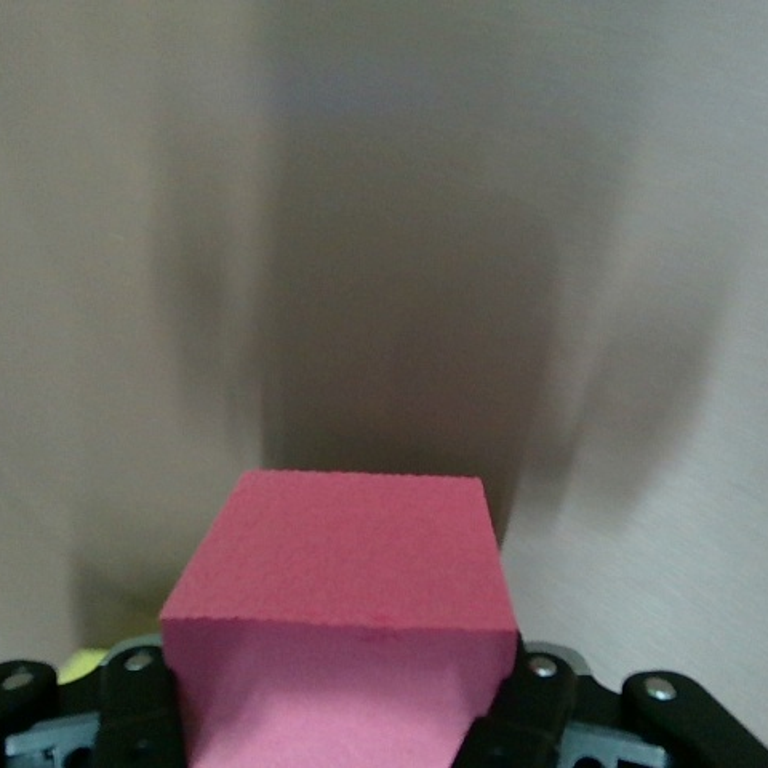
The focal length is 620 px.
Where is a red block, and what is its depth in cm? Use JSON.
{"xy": [340, 624], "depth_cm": 10.2}
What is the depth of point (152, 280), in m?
0.178
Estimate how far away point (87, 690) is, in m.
0.113
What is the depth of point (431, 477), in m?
0.153
